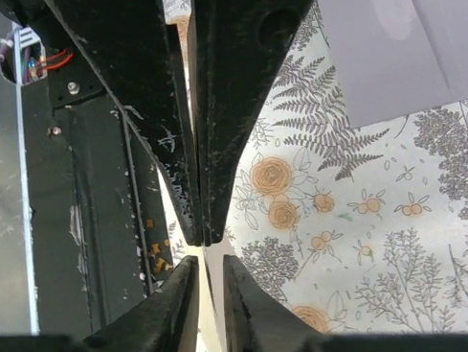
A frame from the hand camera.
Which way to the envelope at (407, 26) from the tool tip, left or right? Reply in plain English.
Relative to my fingers, the envelope at (407, 26) is on my right.
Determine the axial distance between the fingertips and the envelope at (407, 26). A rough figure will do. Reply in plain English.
The approach depth from the fingertips to the envelope at (407, 26) is about 31 centimetres.
